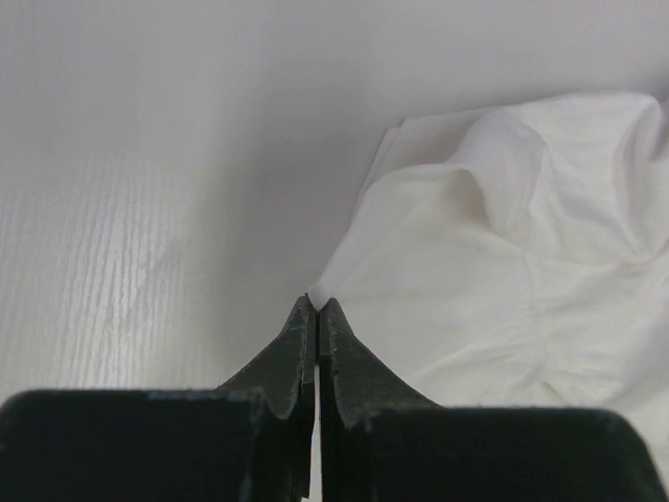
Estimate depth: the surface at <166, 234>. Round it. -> ~8 in
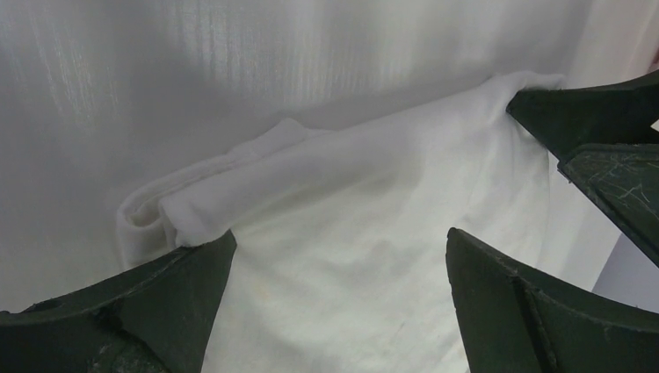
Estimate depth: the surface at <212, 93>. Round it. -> ~5 in
